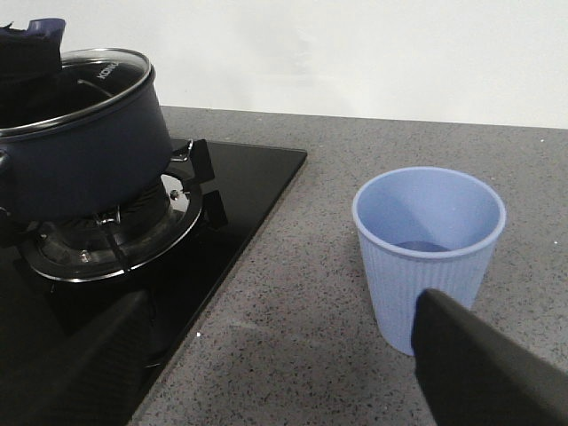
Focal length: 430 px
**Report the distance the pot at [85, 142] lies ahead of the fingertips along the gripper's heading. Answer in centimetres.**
21.3 centimetres

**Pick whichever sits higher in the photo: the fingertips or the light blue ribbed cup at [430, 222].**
the light blue ribbed cup at [430, 222]

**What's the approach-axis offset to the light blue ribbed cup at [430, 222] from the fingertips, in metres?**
0.176 metres

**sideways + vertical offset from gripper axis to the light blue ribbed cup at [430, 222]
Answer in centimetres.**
10.1 centimetres to the right / 4.6 centimetres down

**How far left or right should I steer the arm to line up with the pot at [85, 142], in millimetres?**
142 millimetres to the left

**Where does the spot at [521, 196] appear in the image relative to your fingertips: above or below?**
above

